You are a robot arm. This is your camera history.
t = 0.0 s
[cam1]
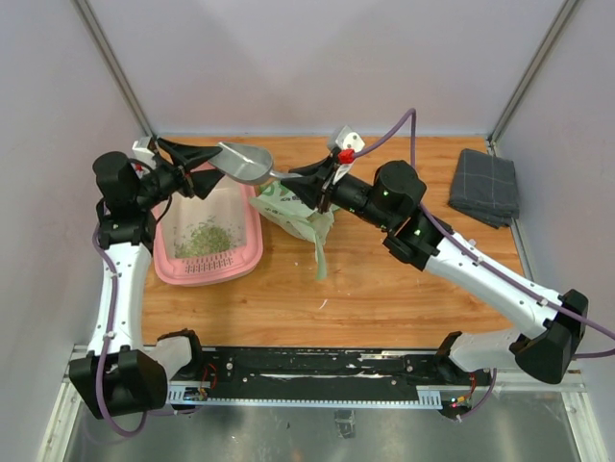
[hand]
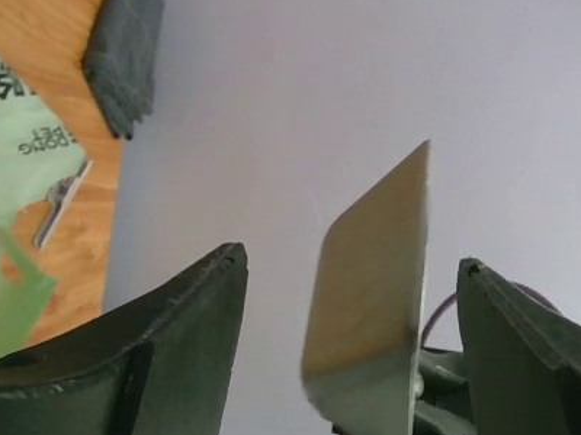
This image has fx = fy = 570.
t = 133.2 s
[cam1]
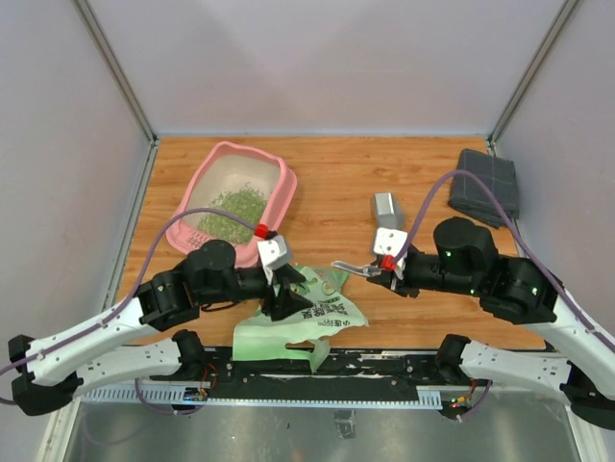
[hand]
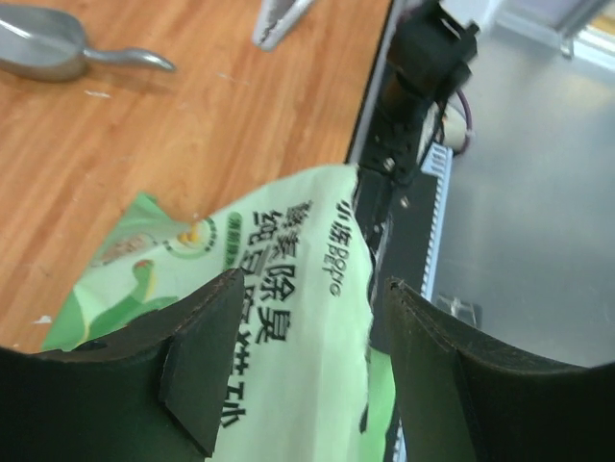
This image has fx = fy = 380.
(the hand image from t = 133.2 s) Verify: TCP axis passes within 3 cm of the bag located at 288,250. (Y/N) N
